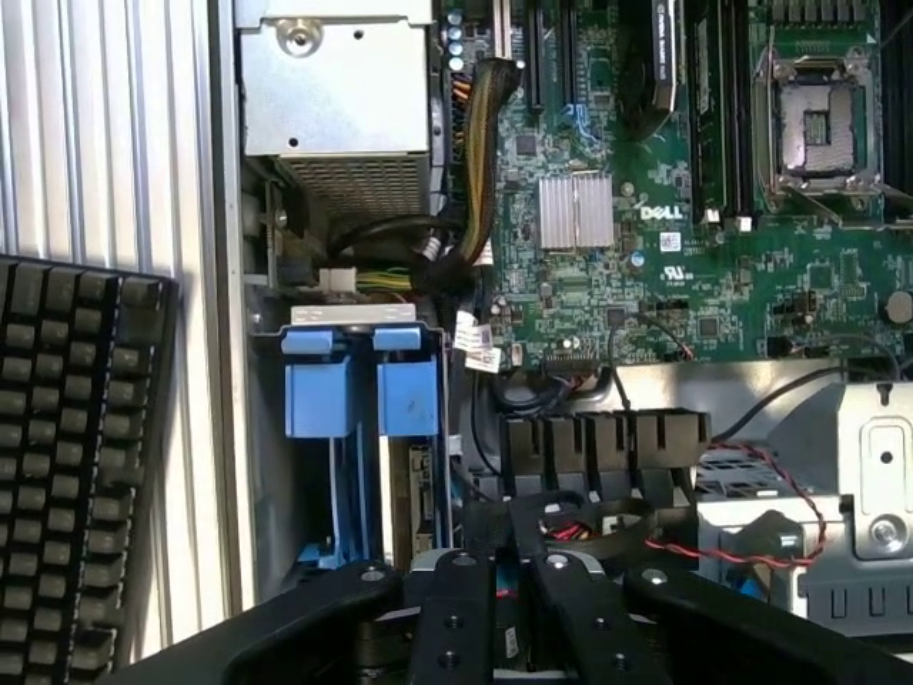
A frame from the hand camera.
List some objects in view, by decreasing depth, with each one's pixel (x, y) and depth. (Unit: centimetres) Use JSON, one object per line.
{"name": "metal CPU socket", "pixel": [815, 120], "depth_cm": 34.9}
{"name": "black memory slot", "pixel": [698, 190], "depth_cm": 34.1}
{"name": "black memory slot", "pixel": [741, 77], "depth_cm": 34.0}
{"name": "black memory slot", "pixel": [567, 23], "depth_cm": 33.8}
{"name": "black memory slot", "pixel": [534, 42], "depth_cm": 33.6}
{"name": "black cable bundle", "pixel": [547, 396], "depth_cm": 33.5}
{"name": "silver heatsink", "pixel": [575, 210], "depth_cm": 33.4}
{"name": "green motherboard", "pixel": [751, 224], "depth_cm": 33.0}
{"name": "black keyboard", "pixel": [86, 353], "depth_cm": 31.9}
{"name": "black cable bundle", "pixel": [495, 80], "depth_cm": 26.1}
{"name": "black cable bundle", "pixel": [417, 226], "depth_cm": 25.9}

